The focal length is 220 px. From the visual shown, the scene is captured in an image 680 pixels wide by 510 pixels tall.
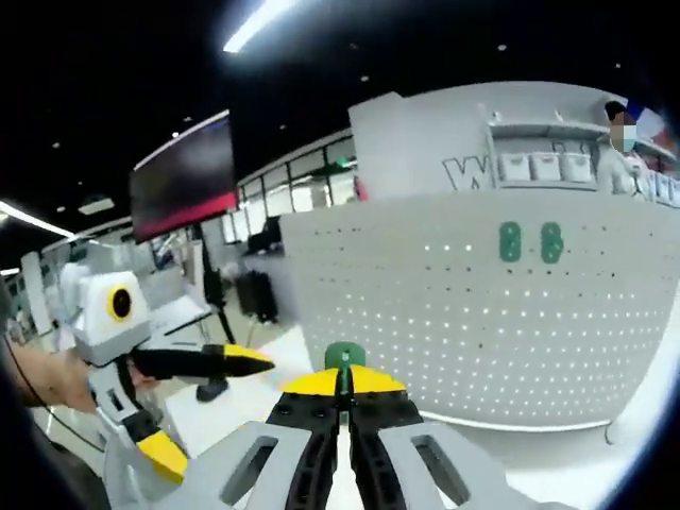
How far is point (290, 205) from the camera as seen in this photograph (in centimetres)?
468.9

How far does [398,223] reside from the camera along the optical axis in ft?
0.89

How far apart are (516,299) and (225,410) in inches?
22.41

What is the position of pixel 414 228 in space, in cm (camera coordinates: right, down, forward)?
(8.6, -4.1, 26.2)

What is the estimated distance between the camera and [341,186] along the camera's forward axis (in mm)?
3836

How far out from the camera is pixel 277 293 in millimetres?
2627

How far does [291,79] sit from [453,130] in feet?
6.43

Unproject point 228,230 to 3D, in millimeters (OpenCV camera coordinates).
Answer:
(-2863, -820, 5051)

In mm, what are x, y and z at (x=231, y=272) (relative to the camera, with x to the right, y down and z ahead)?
(-2429, 205, 4418)

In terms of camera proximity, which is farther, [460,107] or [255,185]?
[255,185]

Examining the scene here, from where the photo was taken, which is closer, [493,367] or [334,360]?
[334,360]

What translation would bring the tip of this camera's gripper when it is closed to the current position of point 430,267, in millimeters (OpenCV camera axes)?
(95, -50, 135)

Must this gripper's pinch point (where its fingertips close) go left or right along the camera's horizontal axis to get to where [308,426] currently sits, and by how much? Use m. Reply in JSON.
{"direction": "left", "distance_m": 0.022}

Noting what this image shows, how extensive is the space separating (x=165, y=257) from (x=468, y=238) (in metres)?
4.81

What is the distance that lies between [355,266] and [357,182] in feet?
8.58

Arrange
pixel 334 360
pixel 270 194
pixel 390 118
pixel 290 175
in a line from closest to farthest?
pixel 334 360, pixel 390 118, pixel 290 175, pixel 270 194

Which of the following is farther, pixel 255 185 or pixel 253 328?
pixel 255 185

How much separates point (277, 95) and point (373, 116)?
1.26 m

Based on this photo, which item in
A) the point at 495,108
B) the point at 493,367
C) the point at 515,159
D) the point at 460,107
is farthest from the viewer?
the point at 460,107

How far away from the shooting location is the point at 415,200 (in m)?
0.25

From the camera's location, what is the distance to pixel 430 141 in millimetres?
2343

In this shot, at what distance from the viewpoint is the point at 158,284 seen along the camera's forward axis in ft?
9.92

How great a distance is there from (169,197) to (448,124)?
9.250 feet

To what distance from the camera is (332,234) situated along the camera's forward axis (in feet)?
1.12

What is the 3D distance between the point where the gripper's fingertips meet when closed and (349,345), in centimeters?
1.1

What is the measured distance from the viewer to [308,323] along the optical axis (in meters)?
0.44

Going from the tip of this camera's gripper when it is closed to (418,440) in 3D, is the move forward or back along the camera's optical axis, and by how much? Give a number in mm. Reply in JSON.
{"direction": "back", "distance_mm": 78}
